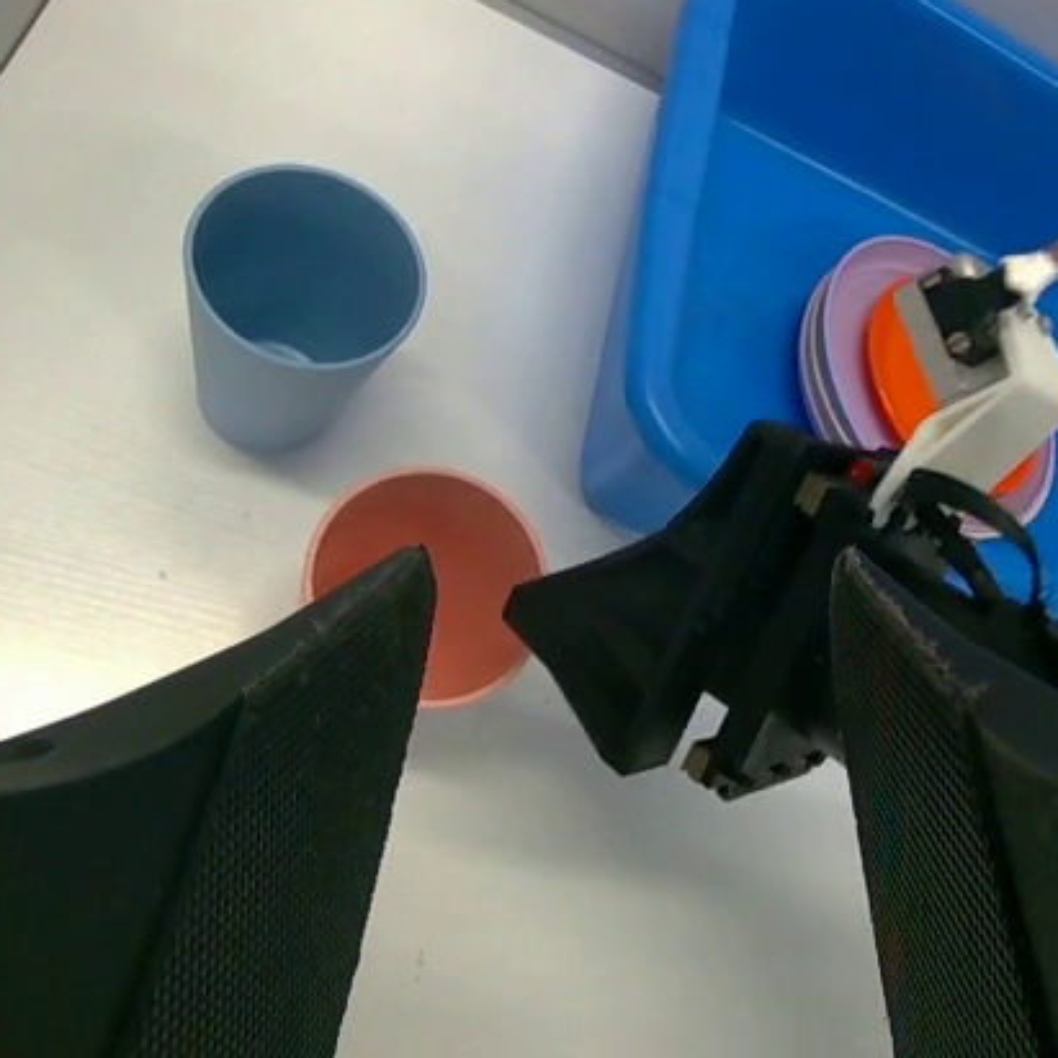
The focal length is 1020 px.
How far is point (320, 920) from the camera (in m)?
0.104
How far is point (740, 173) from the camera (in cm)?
67.4
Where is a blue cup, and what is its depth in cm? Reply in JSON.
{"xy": [302, 261], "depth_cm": 43.2}
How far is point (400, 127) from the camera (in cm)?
56.6
